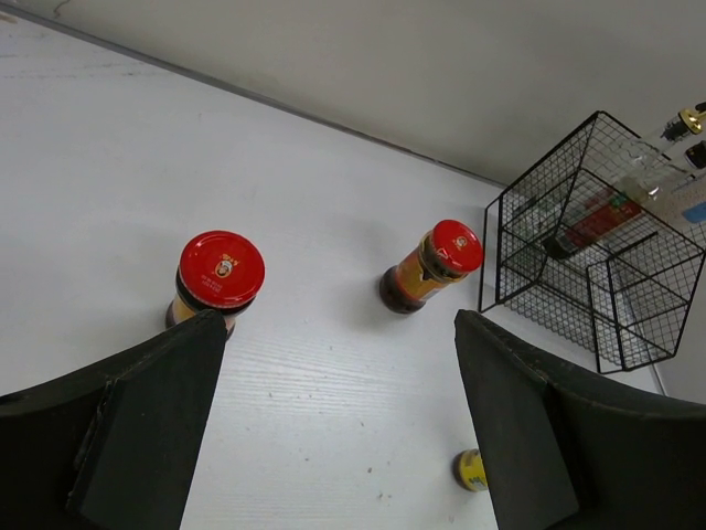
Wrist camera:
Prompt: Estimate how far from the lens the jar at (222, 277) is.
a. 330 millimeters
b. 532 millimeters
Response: a. 330 millimeters

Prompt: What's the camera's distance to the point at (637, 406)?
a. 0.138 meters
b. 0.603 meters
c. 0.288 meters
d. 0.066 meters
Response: d. 0.066 meters

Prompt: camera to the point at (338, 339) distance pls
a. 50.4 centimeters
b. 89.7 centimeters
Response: a. 50.4 centimeters

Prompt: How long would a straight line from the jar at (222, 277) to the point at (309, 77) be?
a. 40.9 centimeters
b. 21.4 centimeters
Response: a. 40.9 centimeters

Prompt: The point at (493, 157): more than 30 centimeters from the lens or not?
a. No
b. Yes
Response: b. Yes

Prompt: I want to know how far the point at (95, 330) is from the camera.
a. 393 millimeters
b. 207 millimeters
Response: a. 393 millimeters

